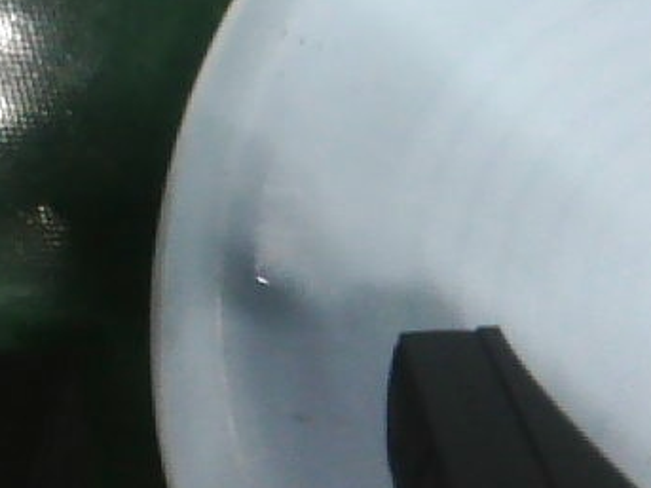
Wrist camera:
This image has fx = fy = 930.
1. Tell me which of the pale blue plate near [558, 90] and the spot at [577, 460] sits nearer to the lens.
The pale blue plate near [558, 90] and the spot at [577, 460] differ in depth, and the closer of them is the spot at [577, 460].
2. Okay, the spot at [610, 264] versus the spot at [462, 394]: which one's closer to the camera?
In the depth comparison of the spot at [610, 264] and the spot at [462, 394], the closer one is the spot at [462, 394].
3. So how far away from us is the spot at [534, 318] in this picture?
The camera is separated from the spot at [534, 318] by 5.9 inches.
4. How much distance separates the camera from the spot at [522, 130]?
Along the camera's viewing axis, the spot at [522, 130] is 5.7 inches out.
5. How far is the spot at [82, 331] from where the picture was taken?
Along the camera's viewing axis, the spot at [82, 331] is 5.7 inches out.
6. Between the pale blue plate near [558, 90] and the spot at [82, 331], how far is it?
A string stretched from the spot at [82, 331] to the pale blue plate near [558, 90] would measure 3.2 inches.
7. how far the spot at [462, 394] from the spot at [522, 130]
The direct distance between the spot at [462, 394] and the spot at [522, 130] works out to 2.3 inches.
